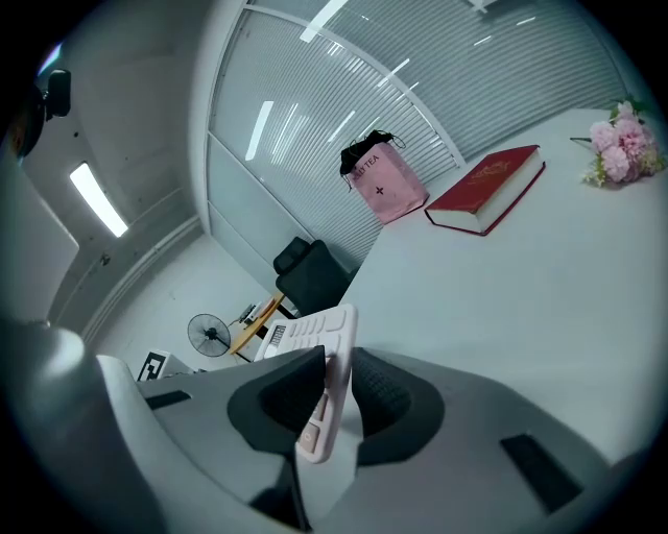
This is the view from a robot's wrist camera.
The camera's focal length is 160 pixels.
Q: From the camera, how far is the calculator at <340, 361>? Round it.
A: About 4 inches from the camera.
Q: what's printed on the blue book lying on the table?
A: The book on the table is red, not blue, and the lettering on its cover isn't clear enough to read.
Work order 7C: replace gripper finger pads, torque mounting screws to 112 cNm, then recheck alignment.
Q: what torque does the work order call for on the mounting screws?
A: The work order calls for 112 cNm.
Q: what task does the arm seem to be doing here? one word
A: Grasping
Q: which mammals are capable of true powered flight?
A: Bats
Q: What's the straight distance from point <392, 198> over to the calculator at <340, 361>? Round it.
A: Roughly 24 inches in a straight line.
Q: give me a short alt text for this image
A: Wrist camera view of a gripper holding a pale pink calculator beside a white table with a book, a pink bag and flowers.
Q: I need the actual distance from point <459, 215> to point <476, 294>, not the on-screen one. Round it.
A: ~6 inches
